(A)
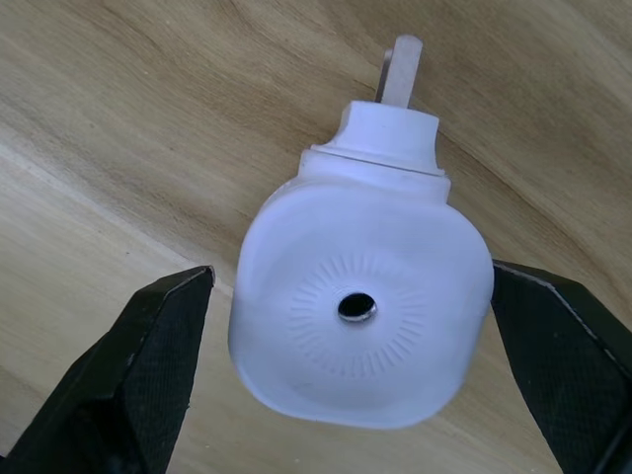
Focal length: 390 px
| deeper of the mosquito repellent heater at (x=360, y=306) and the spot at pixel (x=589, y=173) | the spot at pixel (x=589, y=173) |
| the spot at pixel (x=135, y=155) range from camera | 11.7 cm |
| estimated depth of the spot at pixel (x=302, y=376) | 8.6 cm |
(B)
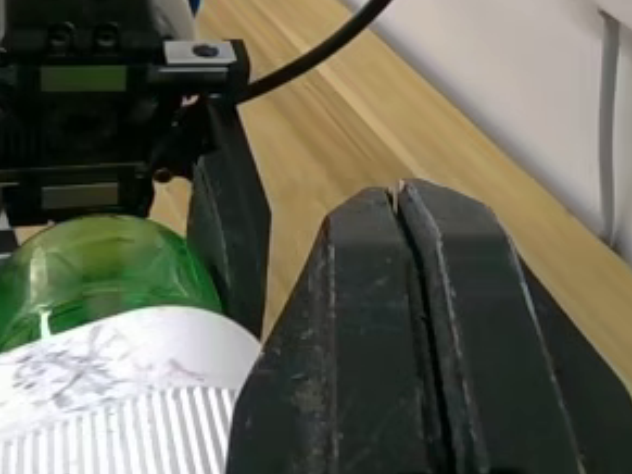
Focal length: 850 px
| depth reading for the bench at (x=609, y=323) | 46.7 cm |
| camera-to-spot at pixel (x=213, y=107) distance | 19.4 cm |
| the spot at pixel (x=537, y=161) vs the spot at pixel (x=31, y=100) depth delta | 34.9 cm |
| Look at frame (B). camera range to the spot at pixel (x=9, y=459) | 10.0 cm |
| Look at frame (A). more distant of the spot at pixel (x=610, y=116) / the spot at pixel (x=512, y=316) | the spot at pixel (x=610, y=116) |
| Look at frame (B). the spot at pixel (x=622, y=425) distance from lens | 6.6 cm |
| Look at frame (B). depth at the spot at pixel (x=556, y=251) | 50.3 cm |
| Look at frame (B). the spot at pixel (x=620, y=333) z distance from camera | 46.2 cm |
